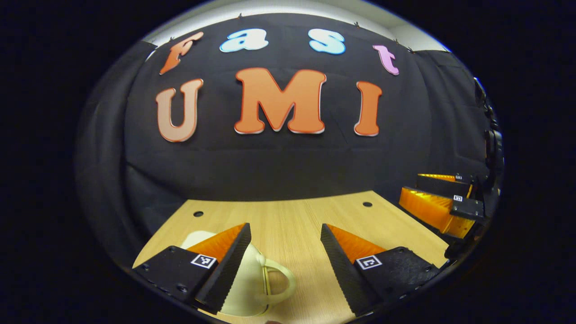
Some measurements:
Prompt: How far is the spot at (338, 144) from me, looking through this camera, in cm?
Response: 63.5 centimeters

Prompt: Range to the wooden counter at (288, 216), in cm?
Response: 62.4 centimeters

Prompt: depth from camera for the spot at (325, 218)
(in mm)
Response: 617 millimeters

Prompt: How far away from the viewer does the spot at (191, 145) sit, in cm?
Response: 56.1 centimeters

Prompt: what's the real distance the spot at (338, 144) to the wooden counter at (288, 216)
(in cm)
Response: 44.2 centimeters

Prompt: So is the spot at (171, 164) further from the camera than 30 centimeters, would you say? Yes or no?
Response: yes

